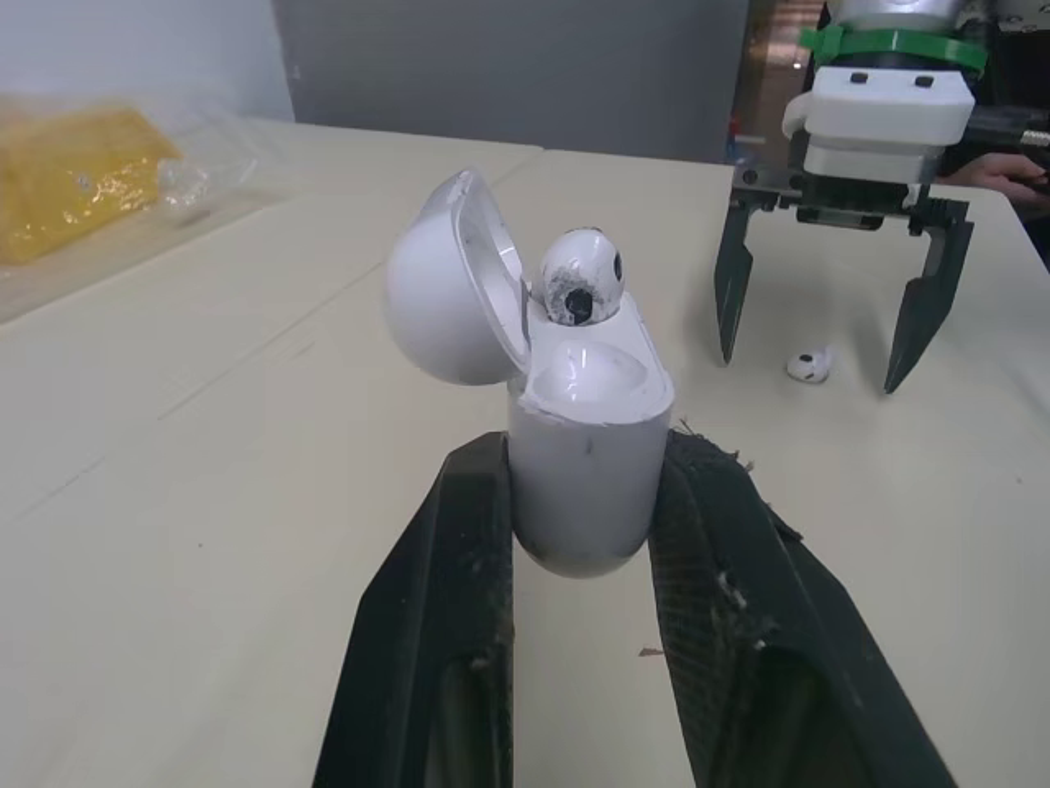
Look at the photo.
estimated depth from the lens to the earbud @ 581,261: 8 cm
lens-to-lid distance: 7 cm
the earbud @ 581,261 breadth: 1 cm
